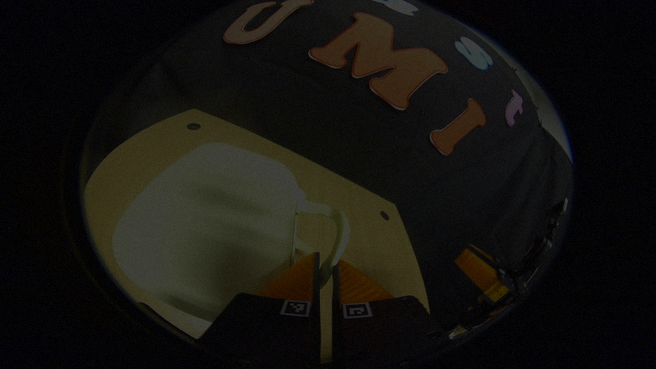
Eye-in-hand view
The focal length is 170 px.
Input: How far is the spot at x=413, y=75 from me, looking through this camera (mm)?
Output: 342 mm
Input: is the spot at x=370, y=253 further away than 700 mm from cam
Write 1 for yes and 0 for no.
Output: 0
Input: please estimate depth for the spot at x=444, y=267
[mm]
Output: 702 mm
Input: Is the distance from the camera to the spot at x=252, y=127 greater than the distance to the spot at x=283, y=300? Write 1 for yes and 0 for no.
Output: 1
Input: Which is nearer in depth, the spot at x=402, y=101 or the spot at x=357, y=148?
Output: the spot at x=402, y=101
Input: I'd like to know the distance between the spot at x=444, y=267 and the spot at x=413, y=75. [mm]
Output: 1112 mm
